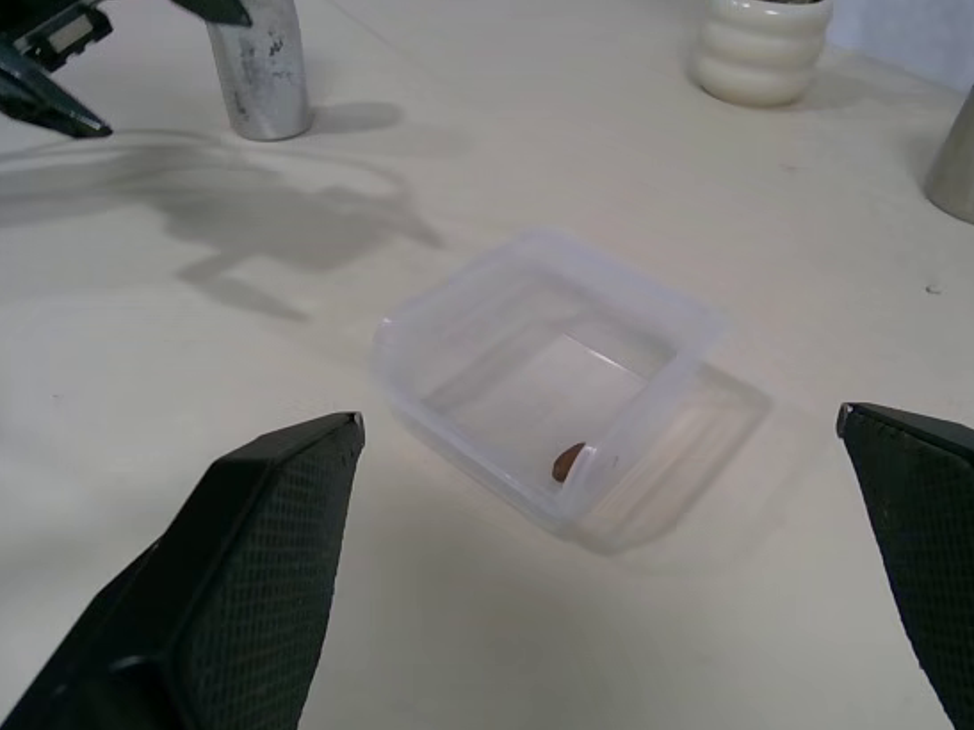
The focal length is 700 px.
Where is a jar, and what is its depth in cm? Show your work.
Position in the image: (262, 59)
Opposite edges: (212, 46), (300, 30)
Span in pixels = sqrt((300 - 212)^2 + (46 - 30)^2) = 89 px
True span: about 5.2 cm
Distance = focal length * true span / span in pixels = 700 * 5.2 / 89 = 40.9 cm
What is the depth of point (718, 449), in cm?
29.6
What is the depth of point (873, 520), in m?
0.095
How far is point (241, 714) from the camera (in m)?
0.064
